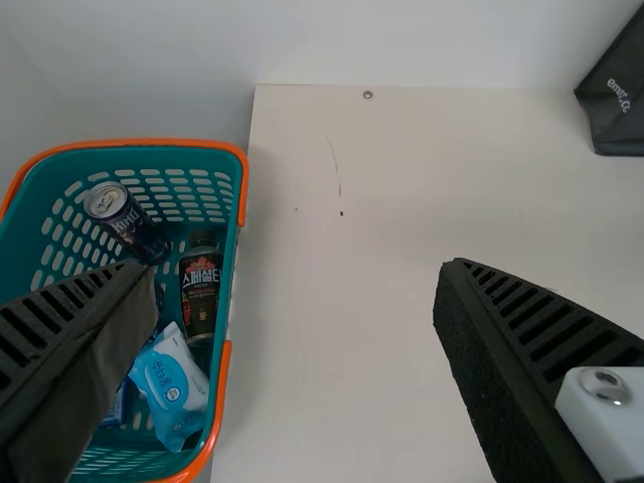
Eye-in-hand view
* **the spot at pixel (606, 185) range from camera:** 0.520 m
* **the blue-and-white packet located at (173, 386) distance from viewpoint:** 0.481 m
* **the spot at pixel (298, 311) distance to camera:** 0.442 m
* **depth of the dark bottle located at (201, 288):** 0.525 m
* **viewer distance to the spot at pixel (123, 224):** 0.498 m
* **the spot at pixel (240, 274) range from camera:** 0.461 m
